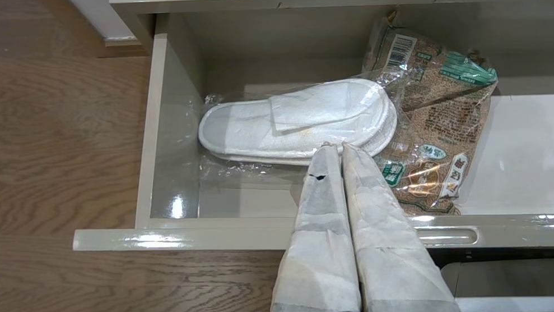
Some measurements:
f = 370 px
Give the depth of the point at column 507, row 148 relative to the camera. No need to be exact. 517 millimeters.
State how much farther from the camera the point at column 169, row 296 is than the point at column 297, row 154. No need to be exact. 404 millimeters.
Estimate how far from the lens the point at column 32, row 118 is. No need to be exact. 1078 millimeters.
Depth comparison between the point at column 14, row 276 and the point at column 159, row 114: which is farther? The point at column 14, row 276.
